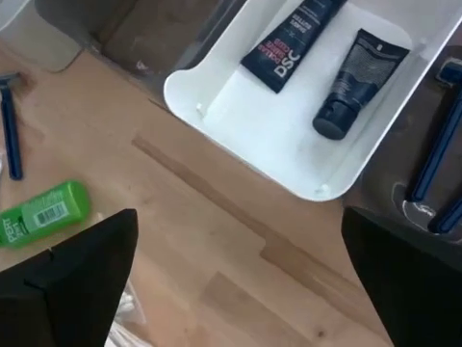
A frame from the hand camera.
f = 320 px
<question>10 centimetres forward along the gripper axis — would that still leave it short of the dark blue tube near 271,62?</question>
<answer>Yes.</answer>
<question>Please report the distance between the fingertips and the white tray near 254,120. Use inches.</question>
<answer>Approximately 7.3 inches.</answer>
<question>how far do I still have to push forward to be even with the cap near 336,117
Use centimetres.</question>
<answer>Close to 14.7 centimetres.</answer>
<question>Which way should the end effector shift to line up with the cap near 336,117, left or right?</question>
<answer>I'd say right.</answer>
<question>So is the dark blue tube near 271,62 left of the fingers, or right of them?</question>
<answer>Right, that's it.</answer>
